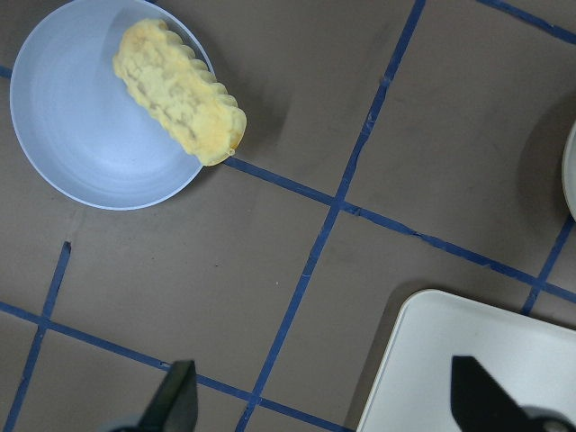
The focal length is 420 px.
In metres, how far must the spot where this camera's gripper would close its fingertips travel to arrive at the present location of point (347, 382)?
0.333

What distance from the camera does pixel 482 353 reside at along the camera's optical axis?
0.458 m

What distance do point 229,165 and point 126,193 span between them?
0.106 m

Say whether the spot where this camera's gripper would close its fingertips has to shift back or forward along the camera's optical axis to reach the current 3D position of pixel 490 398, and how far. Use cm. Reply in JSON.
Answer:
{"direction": "back", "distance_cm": 4.3}

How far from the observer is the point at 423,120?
0.423 meters

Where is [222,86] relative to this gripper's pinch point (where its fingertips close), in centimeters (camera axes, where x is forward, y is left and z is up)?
(20.1, 7.0, 16.9)

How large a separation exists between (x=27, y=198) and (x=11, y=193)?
0.017m

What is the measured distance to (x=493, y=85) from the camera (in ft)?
1.375

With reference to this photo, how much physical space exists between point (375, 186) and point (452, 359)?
0.679ft

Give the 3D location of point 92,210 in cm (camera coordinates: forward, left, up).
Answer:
(43.4, 20.5, 0.6)

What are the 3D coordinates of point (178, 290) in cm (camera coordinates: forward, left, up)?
(44.6, 11.9, -7.9)

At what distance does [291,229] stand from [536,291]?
10.78 inches

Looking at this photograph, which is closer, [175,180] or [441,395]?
[175,180]

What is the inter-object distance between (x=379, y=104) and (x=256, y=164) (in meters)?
0.137

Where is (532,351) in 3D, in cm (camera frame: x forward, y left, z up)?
(45.8, -26.6, -14.9)

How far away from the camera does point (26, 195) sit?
0.431m

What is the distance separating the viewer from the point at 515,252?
0.444 meters

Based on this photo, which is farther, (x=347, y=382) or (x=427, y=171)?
(x=347, y=382)

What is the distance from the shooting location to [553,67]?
16.41 inches

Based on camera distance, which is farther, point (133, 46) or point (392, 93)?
point (392, 93)

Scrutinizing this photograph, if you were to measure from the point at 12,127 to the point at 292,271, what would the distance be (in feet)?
1.052

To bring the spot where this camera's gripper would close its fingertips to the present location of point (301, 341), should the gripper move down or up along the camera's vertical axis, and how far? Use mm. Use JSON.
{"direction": "down", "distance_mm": 79}

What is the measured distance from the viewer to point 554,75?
1.371ft

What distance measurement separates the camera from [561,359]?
0.460 metres

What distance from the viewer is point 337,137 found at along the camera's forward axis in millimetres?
425

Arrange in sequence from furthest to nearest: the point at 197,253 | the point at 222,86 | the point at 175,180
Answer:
the point at 197,253, the point at 175,180, the point at 222,86

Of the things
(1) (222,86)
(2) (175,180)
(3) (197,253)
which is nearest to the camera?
(1) (222,86)
